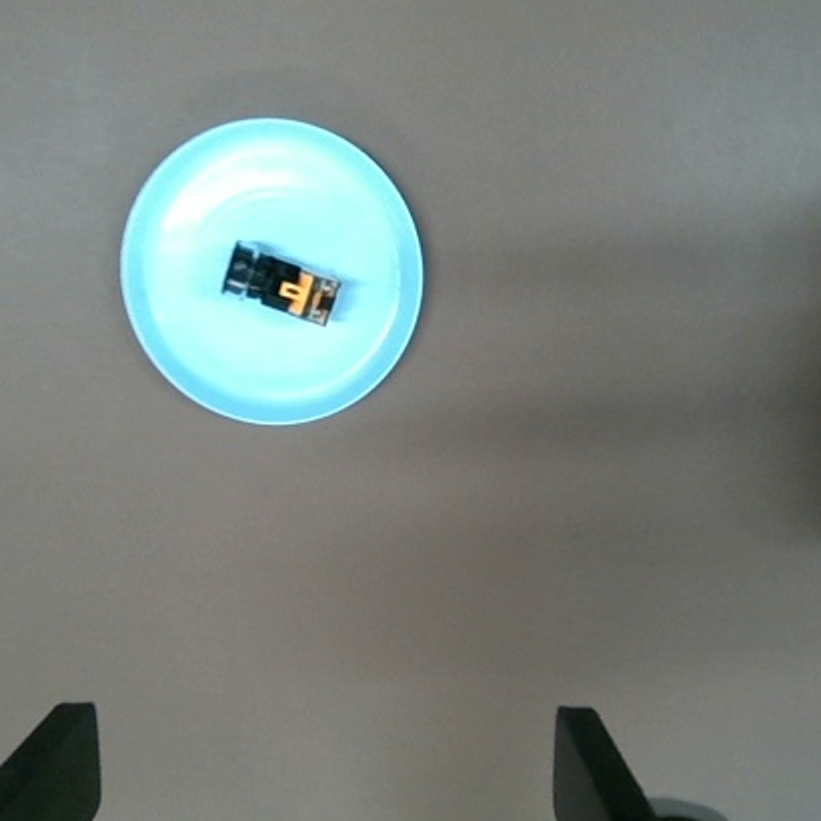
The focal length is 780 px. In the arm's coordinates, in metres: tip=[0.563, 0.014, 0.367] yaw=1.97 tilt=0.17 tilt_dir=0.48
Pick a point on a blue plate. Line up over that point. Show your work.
Blue plate: pixel (281, 187)
Going straight down, the gripper lands at: (350, 407)
Error right in the picture: about -0.038 m
Error up in the picture: about 0.141 m
Picture right, in the arm's axes = (cos(yaw), sin(yaw)) = (cos(1.97), sin(1.97)) = (-0.389, 0.921)
Picture up, in the arm's axes = (-sin(yaw), cos(yaw)) = (-0.921, -0.389)
Move = error right * picture right + error up * picture up = -0.038 * (-0.389, 0.921) + 0.141 * (-0.921, -0.389) = (-0.115, -0.090) m
New position = tip + move = (0.563, 0.014) + (-0.115, -0.090) = (0.448, -0.076) m
Length of the move = sqrt((-0.115)^2 + (-0.090)^2) = 0.146 m
Lined up before moving (within 0.02 m)? 0.146 >= 0.02, so no
